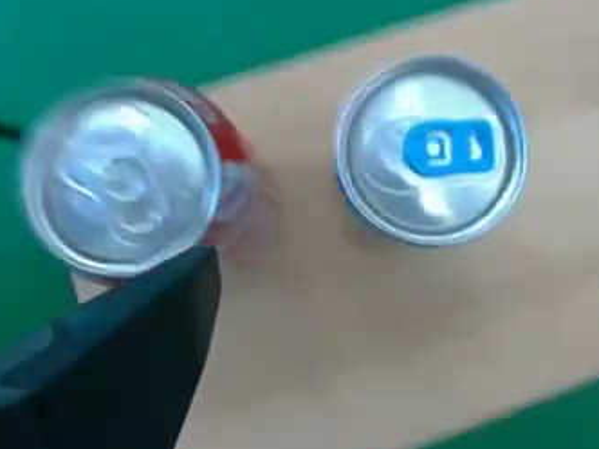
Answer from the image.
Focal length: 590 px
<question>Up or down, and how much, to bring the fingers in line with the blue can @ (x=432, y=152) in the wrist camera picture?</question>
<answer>Up: 0.7 centimeters</answer>
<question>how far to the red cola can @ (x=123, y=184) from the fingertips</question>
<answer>9.6 centimeters</answer>
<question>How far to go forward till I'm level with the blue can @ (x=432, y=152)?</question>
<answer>5.2 centimeters</answer>
